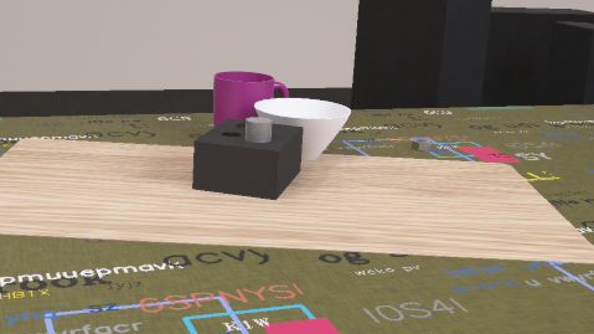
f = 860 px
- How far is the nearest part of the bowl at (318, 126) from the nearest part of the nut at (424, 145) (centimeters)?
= 10
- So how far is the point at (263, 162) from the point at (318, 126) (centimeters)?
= 13
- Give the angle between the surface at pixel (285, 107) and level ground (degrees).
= 63
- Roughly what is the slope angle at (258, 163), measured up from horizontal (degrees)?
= 90
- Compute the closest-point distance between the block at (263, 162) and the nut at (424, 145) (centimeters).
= 18
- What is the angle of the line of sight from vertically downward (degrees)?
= 74
